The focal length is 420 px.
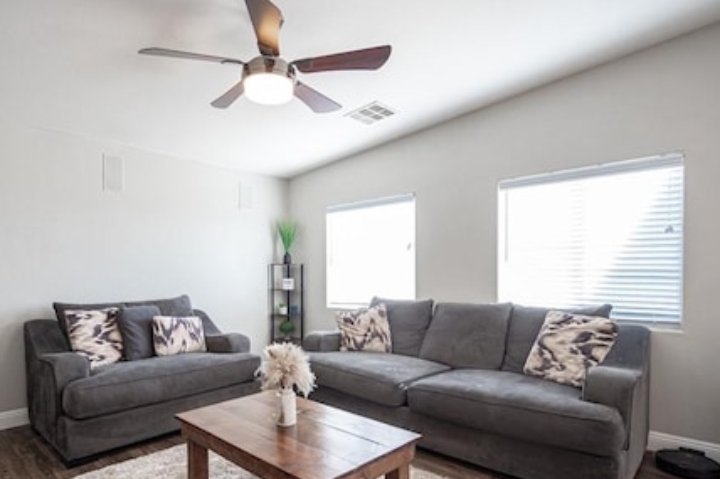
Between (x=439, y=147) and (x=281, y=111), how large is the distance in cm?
153

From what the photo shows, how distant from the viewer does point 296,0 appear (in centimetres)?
226

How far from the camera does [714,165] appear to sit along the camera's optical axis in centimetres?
292

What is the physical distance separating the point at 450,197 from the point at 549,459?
92.7 inches

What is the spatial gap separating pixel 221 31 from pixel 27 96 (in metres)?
1.66

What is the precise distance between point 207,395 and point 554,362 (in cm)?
251

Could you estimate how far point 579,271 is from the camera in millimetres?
3402

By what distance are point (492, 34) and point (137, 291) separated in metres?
3.61

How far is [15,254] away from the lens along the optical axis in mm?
3104

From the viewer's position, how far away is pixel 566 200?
3497 mm

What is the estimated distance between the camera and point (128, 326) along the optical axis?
321 centimetres

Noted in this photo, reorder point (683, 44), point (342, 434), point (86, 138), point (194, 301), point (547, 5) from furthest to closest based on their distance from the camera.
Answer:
point (194, 301) > point (86, 138) > point (683, 44) > point (547, 5) > point (342, 434)

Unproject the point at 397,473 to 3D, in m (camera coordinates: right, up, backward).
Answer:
(0.16, -1.09, -1.88)

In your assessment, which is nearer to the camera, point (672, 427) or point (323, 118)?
point (672, 427)

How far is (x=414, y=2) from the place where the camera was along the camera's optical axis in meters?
2.39

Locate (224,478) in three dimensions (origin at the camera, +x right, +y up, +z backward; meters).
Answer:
(-0.81, -1.42, -2.29)

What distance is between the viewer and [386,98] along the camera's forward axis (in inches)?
137

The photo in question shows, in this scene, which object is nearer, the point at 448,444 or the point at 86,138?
the point at 448,444

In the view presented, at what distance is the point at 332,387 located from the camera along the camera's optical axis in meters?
3.18

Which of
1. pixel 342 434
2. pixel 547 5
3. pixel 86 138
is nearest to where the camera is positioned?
pixel 342 434

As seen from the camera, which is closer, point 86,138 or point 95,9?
point 95,9

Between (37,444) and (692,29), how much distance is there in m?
5.19

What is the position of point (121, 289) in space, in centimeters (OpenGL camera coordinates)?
(-230, -49, -375)
